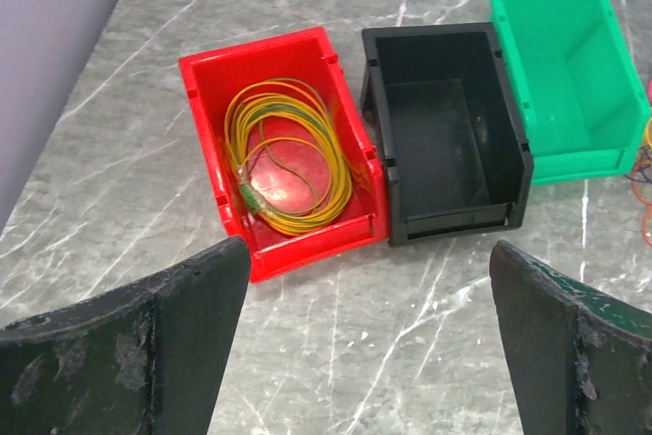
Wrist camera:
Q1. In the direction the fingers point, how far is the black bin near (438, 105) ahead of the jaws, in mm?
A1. 271 mm

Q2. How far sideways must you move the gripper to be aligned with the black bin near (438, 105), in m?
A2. 0.057 m right

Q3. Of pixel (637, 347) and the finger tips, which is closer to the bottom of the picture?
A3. pixel (637, 347)

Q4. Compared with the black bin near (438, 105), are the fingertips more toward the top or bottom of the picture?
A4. bottom

